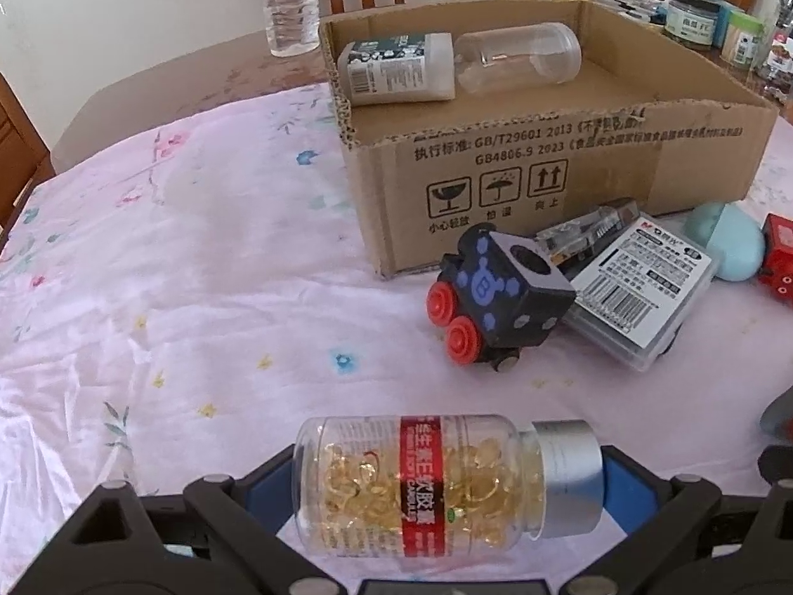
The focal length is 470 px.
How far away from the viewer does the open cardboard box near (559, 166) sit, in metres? 0.203 metres
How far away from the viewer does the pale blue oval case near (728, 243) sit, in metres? 0.219 metres
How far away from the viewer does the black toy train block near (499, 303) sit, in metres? 0.165 metres
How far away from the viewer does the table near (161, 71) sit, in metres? 0.472 metres
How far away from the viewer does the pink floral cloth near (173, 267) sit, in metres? 0.232 metres
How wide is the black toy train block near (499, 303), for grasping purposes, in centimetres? 5.1 centimetres
